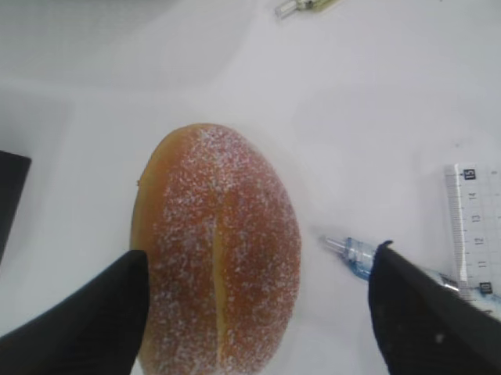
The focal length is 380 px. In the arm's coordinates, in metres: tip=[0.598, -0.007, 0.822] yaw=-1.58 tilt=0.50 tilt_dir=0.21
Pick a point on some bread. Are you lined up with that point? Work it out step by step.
Bread: at (220, 251)
Where the gripper would land: (261, 270)
Offset right in the image ≈ -0.013 m
Offset up in the image ≈ 0.007 m
Image right, in the arm's axes = (cos(yaw), sin(yaw)) = (cos(-1.58), sin(-1.58)) = (-0.009, -1.000)
Image up, in the arm's axes = (-sin(yaw), cos(yaw)) = (1.000, -0.009)
Move = offset right × image right + offset up × image up = -0.013 × (-0.009, -1.000) + 0.007 × (1.000, -0.009) = (0.007, 0.013) m
New position = tip + move = (0.598, -0.007) + (0.007, 0.013) = (0.605, 0.006) m
Length of the move = √(0.007² + 0.013²) = 0.015 m
Lined up (within 0.02 m)? 0.015 < 0.02, so yes
